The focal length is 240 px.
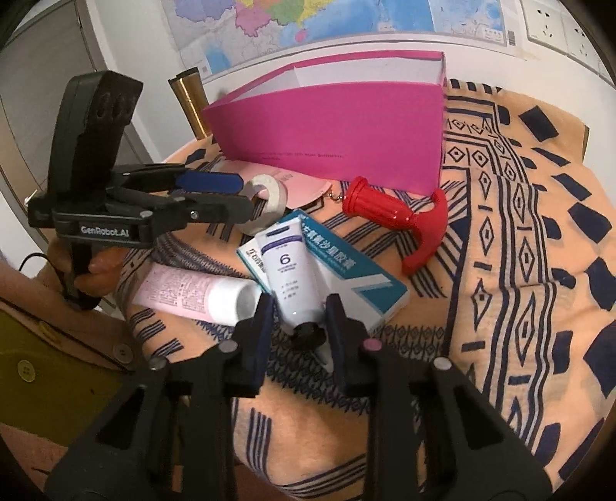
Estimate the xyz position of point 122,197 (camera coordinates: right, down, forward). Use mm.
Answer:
(-113, -29, 119)

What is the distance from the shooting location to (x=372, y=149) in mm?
193

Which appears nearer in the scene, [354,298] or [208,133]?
[354,298]

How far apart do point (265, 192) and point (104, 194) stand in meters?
0.15

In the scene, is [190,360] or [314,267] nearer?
[190,360]

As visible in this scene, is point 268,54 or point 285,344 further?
point 268,54

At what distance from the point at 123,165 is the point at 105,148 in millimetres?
57

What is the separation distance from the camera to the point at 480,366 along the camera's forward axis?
0.292 feet

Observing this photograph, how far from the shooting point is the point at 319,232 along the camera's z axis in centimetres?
17.3

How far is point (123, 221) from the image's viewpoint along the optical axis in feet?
0.32

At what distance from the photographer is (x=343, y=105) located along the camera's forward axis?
0.17 meters

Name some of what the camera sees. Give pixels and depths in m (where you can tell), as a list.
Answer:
- orange-and-navy cloth (520, 270)
- tape roll (270, 197)
- open magenta box (339, 127): 0.193 m
- gold cylinder (191, 104): 0.480 m
- blue-white medicine box (347, 278): 0.140 m

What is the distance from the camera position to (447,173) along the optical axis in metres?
0.21

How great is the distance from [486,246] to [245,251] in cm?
19.1

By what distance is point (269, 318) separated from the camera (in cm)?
10.0

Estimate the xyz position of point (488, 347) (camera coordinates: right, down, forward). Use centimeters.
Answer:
(11.0, 6.1, 9.3)

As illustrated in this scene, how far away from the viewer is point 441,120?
0.14 meters

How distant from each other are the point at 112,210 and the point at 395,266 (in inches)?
7.28
